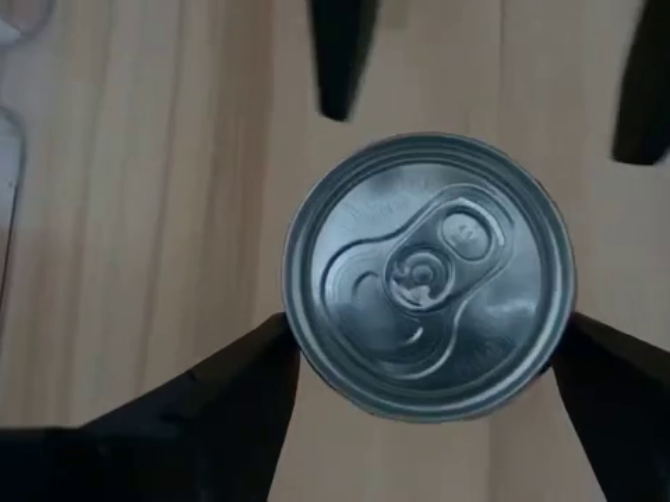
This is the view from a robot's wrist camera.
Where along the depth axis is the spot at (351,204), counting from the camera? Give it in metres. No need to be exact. 0.09 metres
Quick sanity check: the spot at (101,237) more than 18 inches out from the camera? no
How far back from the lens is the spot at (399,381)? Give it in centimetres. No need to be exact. 8 centimetres
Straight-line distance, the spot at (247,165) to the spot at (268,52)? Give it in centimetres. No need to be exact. 6 centimetres
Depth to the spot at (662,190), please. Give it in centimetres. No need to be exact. 19 centimetres
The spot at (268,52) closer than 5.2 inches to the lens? no
